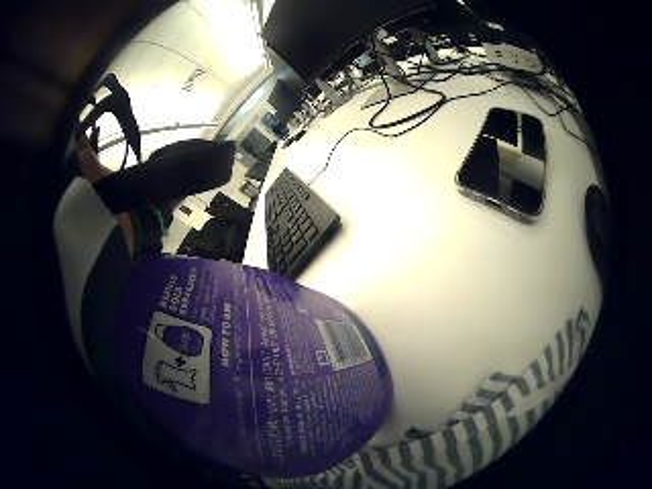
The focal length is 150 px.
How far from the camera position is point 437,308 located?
2.81 inches

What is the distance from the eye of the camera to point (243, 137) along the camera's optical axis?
1722 millimetres

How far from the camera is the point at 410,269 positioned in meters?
0.09

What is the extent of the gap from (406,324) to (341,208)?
0.13 meters

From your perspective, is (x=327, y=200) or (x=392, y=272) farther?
(x=327, y=200)

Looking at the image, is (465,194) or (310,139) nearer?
(465,194)

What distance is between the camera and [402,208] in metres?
0.12

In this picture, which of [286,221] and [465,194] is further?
[286,221]

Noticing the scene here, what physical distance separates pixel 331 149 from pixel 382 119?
0.11 m

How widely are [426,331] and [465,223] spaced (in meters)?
0.07

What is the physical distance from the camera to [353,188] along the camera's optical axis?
0.18 metres

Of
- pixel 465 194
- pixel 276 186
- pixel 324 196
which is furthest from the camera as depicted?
pixel 276 186

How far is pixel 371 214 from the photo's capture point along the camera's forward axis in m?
0.14

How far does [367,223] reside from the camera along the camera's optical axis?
0.14 m

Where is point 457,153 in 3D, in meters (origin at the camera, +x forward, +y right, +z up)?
(0.103, 0.116, 0.075)

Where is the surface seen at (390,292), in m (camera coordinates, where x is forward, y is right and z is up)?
(0.096, 0.040, -0.038)

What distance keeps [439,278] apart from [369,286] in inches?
1.89

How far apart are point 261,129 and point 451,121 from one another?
233.2 cm

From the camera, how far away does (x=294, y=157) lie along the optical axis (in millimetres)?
449

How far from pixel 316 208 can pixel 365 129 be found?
0.17m

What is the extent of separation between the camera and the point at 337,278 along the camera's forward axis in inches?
5.18

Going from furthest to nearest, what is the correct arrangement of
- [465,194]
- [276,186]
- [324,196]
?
[276,186] > [324,196] > [465,194]

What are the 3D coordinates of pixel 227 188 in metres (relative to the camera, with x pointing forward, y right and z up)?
(1.939, -1.528, 0.696)
